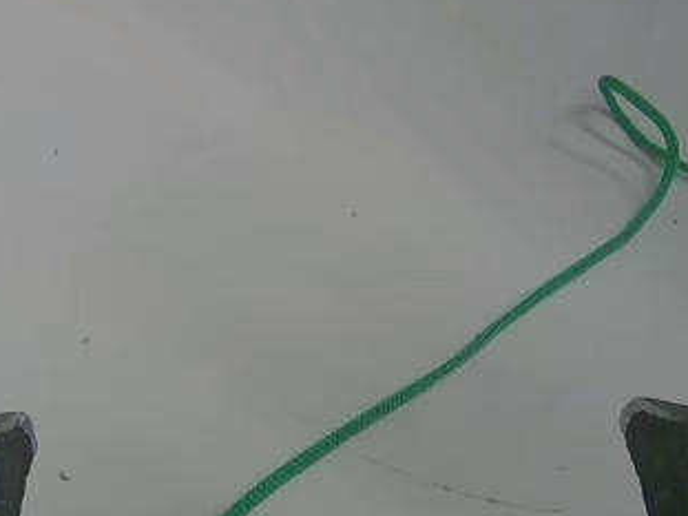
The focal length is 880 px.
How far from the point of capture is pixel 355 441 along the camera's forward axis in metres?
0.171

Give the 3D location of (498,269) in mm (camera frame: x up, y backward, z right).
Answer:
(-3, -213, 36)

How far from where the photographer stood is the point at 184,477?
0.161 m

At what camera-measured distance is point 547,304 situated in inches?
8.12

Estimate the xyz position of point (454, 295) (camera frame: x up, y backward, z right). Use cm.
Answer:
(-0.9, -20.3, 2.5)

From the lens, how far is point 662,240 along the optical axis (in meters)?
0.227

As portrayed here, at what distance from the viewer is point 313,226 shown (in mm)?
215

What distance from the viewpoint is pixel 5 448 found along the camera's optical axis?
0.088 metres

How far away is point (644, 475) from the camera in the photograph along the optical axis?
10.0cm

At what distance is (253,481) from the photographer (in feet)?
0.531

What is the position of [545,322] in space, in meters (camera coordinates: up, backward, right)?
(-0.015, -0.202, 0.045)

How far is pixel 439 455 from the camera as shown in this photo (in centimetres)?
17.2

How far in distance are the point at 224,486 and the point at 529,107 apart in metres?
0.151

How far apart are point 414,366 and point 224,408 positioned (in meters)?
0.042
